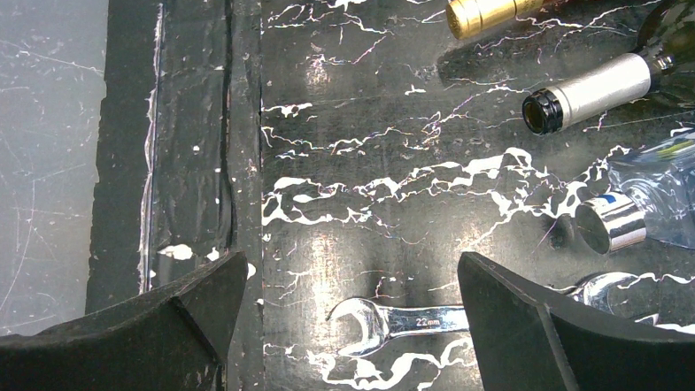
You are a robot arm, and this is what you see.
Are my fingertips within 10 in of the wrench at pixel x=388, y=323? (Y/N)
Y

Find which of the silver cap at pixel x=610, y=218 and the gold-capped dark bottle at pixel x=476, y=11 is closer to the robot's fingertips.
silver cap

